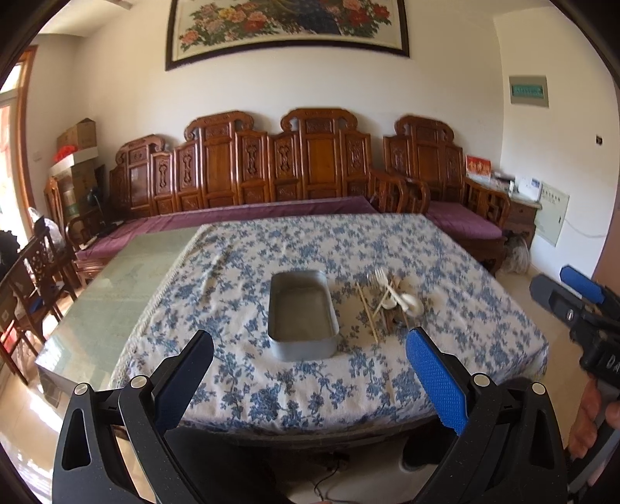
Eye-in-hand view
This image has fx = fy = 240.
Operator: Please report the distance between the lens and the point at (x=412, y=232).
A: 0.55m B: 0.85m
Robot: B: 0.85m
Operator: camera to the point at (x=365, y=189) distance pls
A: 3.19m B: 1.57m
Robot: B: 1.57m
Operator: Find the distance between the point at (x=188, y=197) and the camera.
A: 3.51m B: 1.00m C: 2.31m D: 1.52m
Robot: D: 1.52m
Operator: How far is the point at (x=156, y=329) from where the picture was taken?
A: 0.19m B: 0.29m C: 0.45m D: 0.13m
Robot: C: 0.45m
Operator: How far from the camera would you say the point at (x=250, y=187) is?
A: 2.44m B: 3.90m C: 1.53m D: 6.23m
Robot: C: 1.53m
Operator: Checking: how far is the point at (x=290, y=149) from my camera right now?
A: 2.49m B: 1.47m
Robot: B: 1.47m
